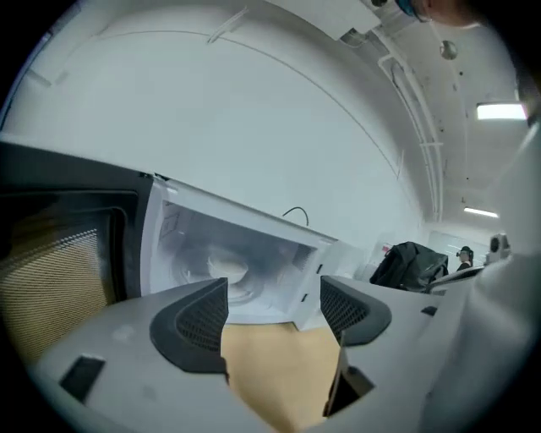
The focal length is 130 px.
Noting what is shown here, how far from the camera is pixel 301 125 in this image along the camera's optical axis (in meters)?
0.748

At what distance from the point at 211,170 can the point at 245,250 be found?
0.461 meters

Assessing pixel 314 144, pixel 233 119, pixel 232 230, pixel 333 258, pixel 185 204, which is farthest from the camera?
pixel 314 144

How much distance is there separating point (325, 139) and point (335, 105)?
38.4 centimetres

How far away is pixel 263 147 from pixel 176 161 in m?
0.485

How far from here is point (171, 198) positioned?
0.139m

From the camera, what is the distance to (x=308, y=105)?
0.735m

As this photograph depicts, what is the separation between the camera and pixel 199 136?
1.830ft

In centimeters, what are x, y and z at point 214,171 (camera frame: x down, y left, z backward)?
(-23.2, 30.8, -62.7)

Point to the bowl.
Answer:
(226, 268)

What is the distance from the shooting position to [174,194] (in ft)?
0.462

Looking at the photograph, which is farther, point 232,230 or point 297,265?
point 232,230

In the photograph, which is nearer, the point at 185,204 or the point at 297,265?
the point at 185,204

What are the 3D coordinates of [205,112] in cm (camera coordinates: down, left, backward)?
(-56.0, 36.1, -53.7)

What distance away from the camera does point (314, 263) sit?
9.86 inches

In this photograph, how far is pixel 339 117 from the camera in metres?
0.846

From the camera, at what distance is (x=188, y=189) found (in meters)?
0.148

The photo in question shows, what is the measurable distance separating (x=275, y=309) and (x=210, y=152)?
2.399 feet
